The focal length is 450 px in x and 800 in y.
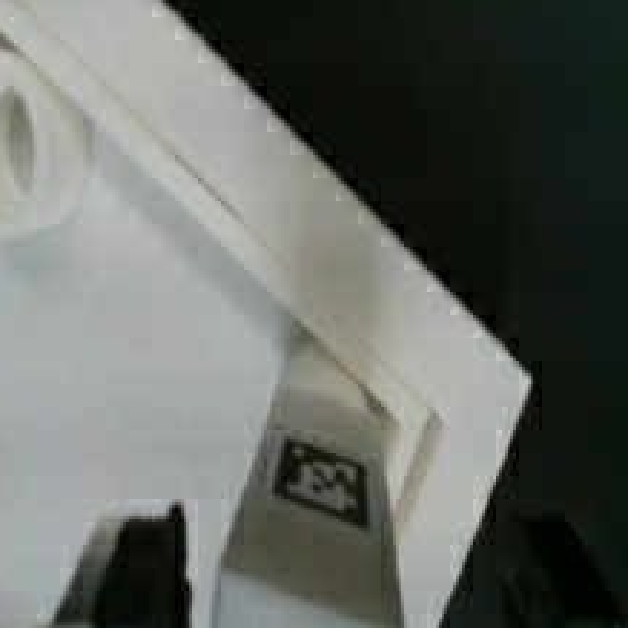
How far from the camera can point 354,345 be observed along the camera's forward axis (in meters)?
0.141

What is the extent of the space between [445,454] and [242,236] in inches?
2.94

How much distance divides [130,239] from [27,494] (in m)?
0.070

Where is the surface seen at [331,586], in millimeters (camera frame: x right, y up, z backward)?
(3, -29, -86)

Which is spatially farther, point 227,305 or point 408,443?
point 227,305

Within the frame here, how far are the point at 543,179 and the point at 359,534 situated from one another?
10.9 cm

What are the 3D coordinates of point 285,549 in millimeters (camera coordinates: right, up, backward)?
(-6, -26, -89)

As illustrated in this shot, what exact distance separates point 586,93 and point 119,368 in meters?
0.177

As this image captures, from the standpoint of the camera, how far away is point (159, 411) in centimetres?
17.3

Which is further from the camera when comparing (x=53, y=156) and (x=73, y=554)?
(x=73, y=554)

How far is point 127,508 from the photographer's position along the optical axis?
17.8cm

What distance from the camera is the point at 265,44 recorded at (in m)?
0.158

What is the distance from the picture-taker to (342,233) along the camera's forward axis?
13.7cm

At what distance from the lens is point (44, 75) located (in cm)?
13.9

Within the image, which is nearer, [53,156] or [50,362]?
[53,156]

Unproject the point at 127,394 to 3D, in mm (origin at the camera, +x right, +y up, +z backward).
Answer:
(-70, -17, -172)

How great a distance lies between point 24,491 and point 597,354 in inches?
8.58

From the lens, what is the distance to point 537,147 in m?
0.160

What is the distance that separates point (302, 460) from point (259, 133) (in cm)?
5.7

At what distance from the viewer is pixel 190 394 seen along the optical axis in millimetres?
172

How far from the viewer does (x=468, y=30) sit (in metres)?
0.156
